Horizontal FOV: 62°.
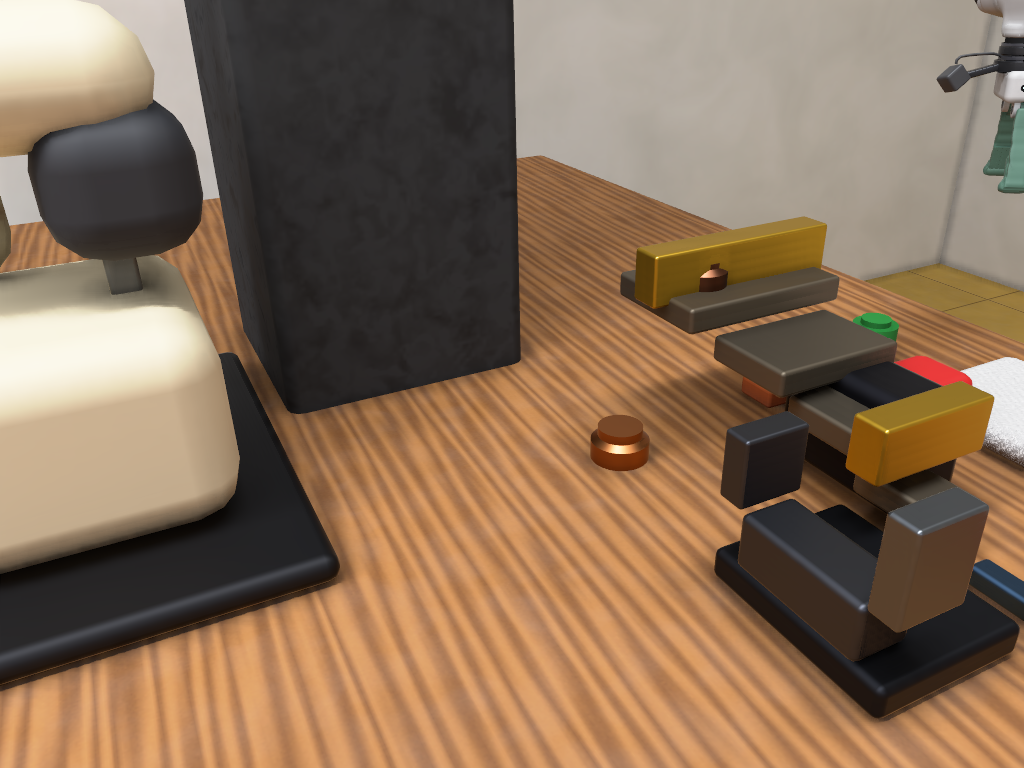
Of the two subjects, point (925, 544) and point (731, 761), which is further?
point (731, 761)

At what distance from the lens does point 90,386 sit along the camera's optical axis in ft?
2.38

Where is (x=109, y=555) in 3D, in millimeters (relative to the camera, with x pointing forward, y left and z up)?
(808, 380, -162)

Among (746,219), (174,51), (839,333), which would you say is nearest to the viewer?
(839,333)

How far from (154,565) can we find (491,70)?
0.67 metres

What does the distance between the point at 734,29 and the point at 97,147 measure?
2.63 m

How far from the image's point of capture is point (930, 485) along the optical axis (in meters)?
0.81

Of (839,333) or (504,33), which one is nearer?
(839,333)

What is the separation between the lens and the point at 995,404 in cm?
101.8

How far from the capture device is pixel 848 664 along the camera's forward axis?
0.67 metres

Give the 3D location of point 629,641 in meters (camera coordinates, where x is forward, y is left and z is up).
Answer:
(0.734, -0.101, -0.221)

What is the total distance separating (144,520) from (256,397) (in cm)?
32.3

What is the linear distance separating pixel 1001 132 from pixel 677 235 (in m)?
0.73

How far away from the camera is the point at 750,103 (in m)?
3.04

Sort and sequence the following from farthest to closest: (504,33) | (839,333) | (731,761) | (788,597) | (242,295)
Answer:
(242,295) → (504,33) → (839,333) → (788,597) → (731,761)

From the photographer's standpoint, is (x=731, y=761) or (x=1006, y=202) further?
(x=1006, y=202)

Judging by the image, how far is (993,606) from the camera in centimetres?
76.2

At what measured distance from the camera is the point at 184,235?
78.9cm

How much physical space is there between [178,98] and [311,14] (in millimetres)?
1495

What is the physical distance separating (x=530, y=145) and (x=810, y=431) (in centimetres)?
203.3

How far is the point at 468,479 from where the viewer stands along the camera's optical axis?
96.4cm

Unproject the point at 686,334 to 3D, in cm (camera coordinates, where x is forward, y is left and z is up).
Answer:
(130.7, -26.6, 7.6)

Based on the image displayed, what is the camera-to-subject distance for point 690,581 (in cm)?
80.1
